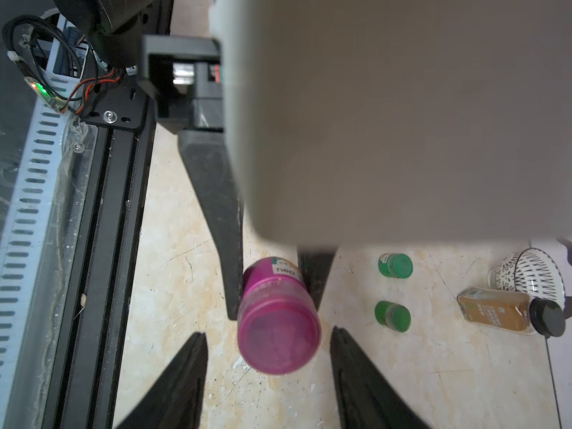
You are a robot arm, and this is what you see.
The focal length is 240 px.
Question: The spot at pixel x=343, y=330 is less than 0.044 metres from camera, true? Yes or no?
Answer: no

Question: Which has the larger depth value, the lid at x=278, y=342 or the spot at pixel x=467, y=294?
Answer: It's the spot at pixel x=467, y=294.

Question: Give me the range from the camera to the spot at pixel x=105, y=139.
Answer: Roughly 0.285 metres.

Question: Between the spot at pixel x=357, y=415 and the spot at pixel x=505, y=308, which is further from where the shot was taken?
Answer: The more distant is the spot at pixel x=505, y=308.

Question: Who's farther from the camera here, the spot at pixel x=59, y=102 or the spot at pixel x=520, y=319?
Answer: I'd go with the spot at pixel x=520, y=319.

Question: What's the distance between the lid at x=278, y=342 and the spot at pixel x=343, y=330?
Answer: It's about 0.027 metres.

